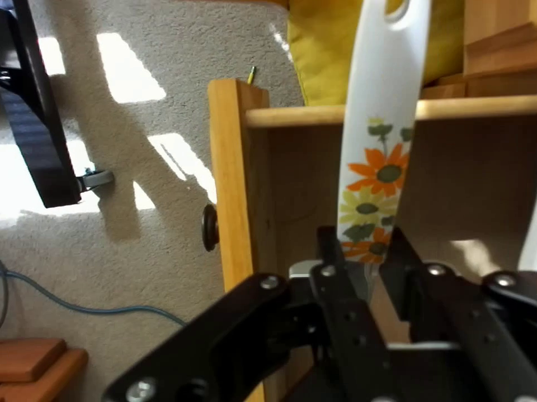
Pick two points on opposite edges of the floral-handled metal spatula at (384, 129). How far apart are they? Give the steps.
Physical size ≈ 2.1 cm
Opposite edges: (344, 123), (411, 133)
Size in the image = sqrt((411 - 344)^2 + (133 - 123)^2) = 68 px
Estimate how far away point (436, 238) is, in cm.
31.1
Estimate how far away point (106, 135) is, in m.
0.876
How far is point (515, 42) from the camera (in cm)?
20.1
